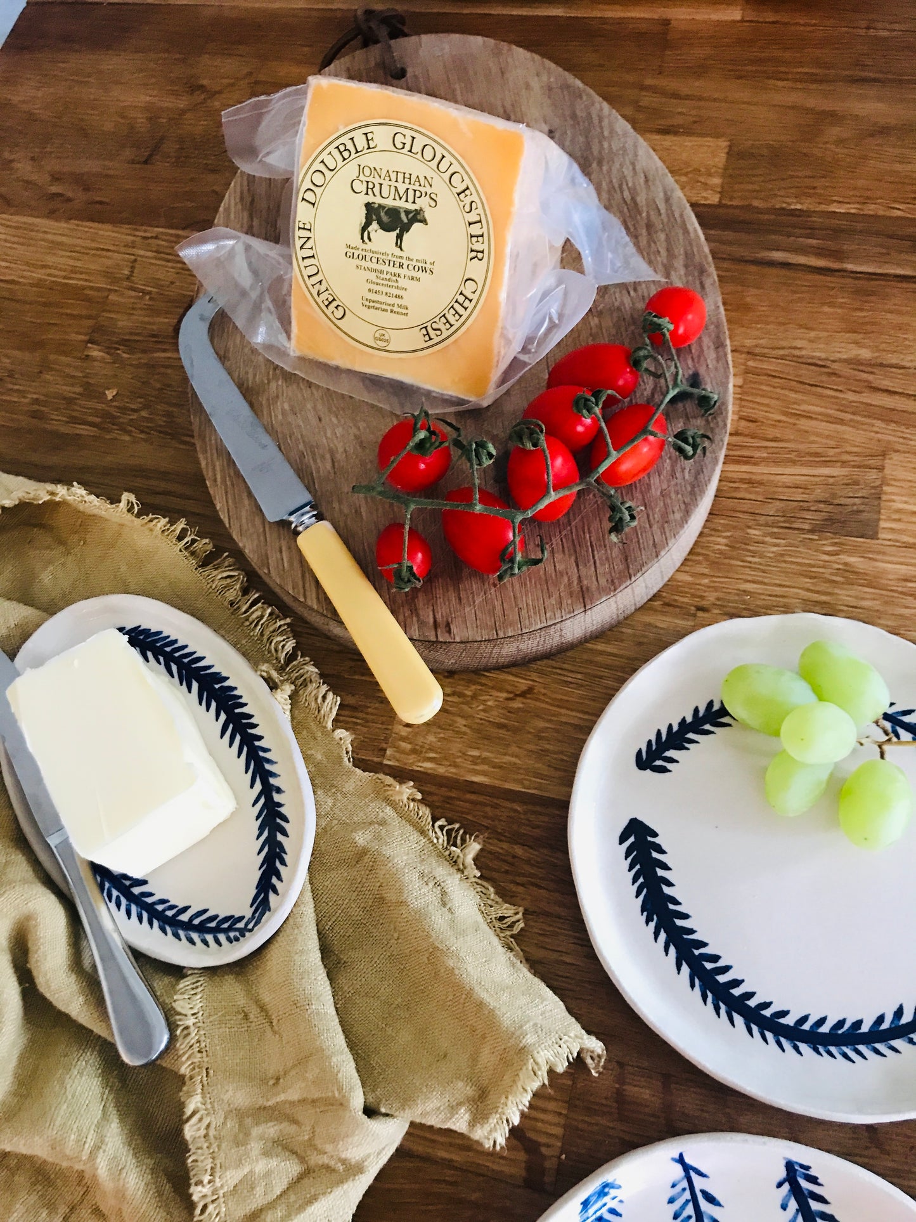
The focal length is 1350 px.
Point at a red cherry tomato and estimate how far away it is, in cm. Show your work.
Position in the image: (478, 532)
Edges: (454, 489), (499, 571)
Span in pixels = √((499 - 454)² + (571 - 489)²) = 94 px
Physical span ≈ 3.6 cm
Depth = focal length · physical span / span in pixels = 1350 · 3.6 / 94 = 51.7 cm
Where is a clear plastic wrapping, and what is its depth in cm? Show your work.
Position in the image: (409, 246)
Edges: (189, 238), (651, 279)
Span in pixels = √((651 - 189)² + (279 - 238)²) = 464 px
Physical span ≈ 19.2 cm
Depth = focal length · physical span / span in pixels = 1350 · 19.2 / 464 = 55.9 cm
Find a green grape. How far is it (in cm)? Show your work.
Position in the image: (764, 695)
Edges: (722, 694), (816, 697)
Span in pixels = √((816 - 722)² + (697 - 694)²) = 94 px
Physical span ≈ 3.6 cm
Depth = focal length · physical span / span in pixels = 1350 · 3.6 / 94 = 51.7 cm
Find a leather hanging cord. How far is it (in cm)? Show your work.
Position in the image: (373, 37)
Edges: (325, 52), (406, 31)
Span in pixels = √((406 - 325)² + (52 - 31)²) = 84 px
Physical span ≈ 3.9 cm
Depth = focal length · physical span / span in pixels = 1350 · 3.9 / 84 = 62.7 cm
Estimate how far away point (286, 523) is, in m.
0.562
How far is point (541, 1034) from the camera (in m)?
0.511
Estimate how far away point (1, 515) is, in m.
0.607
